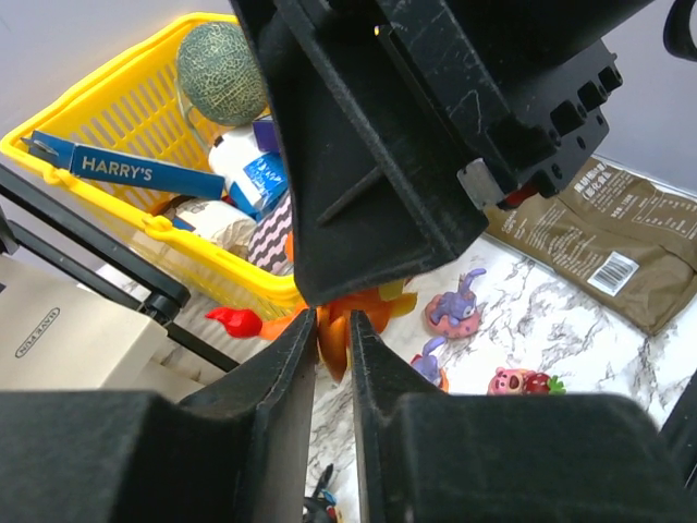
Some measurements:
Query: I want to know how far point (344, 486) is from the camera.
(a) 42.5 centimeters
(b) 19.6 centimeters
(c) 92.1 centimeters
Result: a
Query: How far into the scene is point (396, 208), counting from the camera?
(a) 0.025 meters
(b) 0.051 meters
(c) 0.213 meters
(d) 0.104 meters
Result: d
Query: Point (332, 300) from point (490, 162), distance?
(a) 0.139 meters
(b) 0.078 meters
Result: b
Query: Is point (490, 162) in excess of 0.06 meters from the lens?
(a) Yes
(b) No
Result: a
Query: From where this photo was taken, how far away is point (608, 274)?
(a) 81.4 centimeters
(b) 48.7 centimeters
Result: b
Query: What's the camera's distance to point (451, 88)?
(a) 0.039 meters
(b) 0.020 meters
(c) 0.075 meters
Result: c
